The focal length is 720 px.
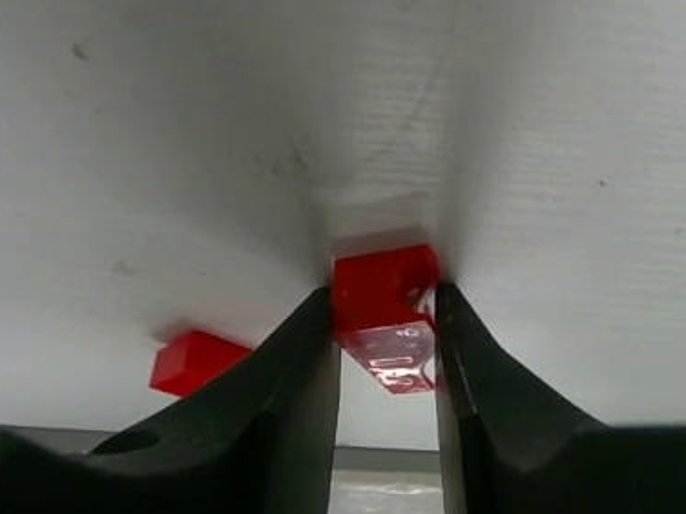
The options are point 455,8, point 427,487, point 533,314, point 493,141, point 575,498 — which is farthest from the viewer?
point 427,487

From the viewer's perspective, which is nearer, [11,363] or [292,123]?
[292,123]

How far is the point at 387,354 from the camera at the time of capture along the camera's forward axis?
0.476 feet

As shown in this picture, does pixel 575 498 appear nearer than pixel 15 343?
Yes

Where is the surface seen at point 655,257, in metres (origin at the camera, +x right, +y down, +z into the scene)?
(0.058, 0.000, 0.129)

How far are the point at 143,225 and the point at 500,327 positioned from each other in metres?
0.078

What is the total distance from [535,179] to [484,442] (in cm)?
5.3

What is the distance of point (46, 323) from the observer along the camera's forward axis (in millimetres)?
174

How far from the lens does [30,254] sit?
14.6 cm

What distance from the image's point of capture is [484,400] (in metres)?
0.087

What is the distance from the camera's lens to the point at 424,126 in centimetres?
10.4

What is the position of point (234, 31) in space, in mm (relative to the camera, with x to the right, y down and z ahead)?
(-14, -29, 92)

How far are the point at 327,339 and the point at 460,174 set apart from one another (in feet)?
0.124

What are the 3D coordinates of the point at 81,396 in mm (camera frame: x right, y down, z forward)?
(-74, 39, 216)

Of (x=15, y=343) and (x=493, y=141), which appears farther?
(x=15, y=343)

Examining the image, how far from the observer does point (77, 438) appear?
0.254 meters

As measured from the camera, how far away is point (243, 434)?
7.7cm

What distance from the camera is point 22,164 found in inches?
4.74

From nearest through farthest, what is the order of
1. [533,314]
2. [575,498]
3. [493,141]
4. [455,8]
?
[575,498], [455,8], [493,141], [533,314]

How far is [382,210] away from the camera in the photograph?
0.404 feet

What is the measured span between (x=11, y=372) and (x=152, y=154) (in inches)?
4.56

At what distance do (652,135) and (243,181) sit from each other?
64 mm
